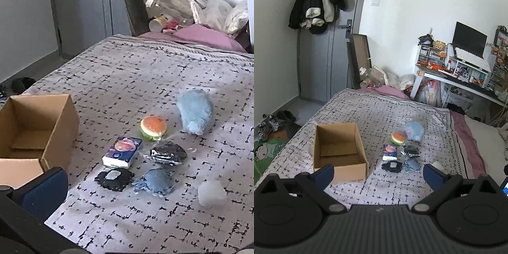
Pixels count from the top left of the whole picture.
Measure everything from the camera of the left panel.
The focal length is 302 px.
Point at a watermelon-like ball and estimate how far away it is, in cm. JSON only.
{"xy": [153, 127], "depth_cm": 60.1}
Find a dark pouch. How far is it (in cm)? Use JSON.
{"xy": [167, 155], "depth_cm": 51.8}
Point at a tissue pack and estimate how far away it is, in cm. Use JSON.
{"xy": [123, 151], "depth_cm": 55.0}
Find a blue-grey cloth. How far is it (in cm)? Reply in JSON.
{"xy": [156, 181], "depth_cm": 49.1}
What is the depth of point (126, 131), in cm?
64.0
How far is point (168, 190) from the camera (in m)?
0.481
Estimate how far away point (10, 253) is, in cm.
5.2
